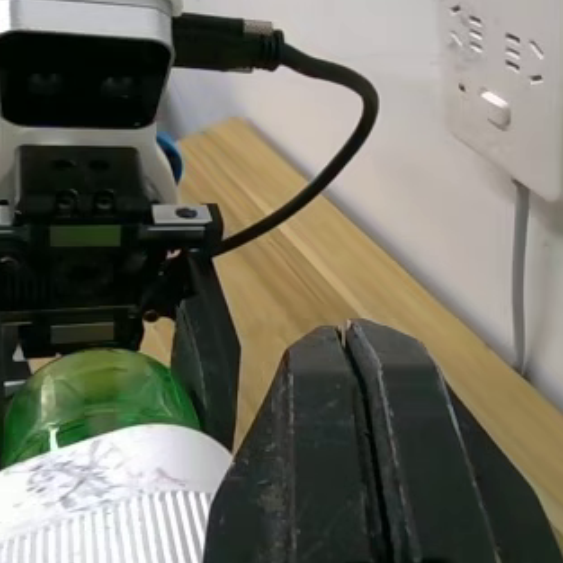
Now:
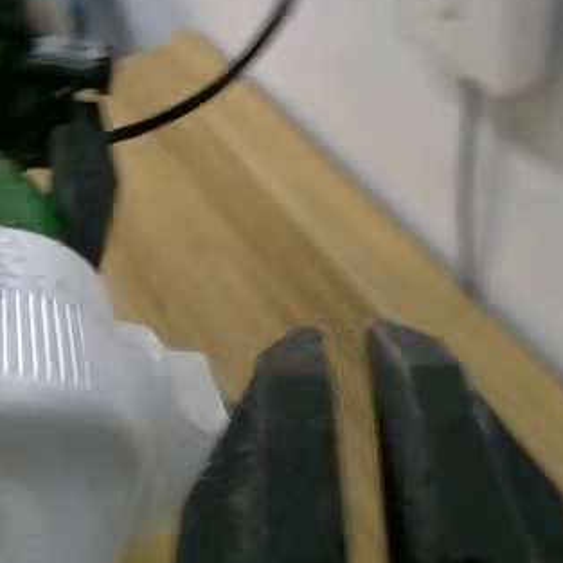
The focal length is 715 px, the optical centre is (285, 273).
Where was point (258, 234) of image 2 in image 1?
[311, 320]
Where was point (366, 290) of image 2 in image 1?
hidden
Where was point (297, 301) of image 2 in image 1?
hidden
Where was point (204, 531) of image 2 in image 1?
on the gripper
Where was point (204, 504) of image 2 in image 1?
on the gripper
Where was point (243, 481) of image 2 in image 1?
on the gripper
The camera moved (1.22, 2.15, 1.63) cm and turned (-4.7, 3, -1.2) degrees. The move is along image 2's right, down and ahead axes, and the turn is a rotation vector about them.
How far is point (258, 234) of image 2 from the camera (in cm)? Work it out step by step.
Same point in image 1: (311, 320)
Lens distortion: small
Without the rotation = (311, 320) rotated by (4.7, -3, 1.2) degrees = (273, 261)
Disparity in y = 261 - 234 = 27 px
Pixels from centre = 261 - 273 = -12 px
Depth = (focal length × move down - pixels from centre × move ahead) / disparity = (715 × 2.15 - (-12) × 1.63) / 27 = (1537.25 - (-19.56)) / 27 = 1556.81 / 27 = 57.7 cm
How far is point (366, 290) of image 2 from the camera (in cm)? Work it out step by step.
Same point in image 1: hidden, so can't triangulate
Estimated depth ≈ 51.4 cm
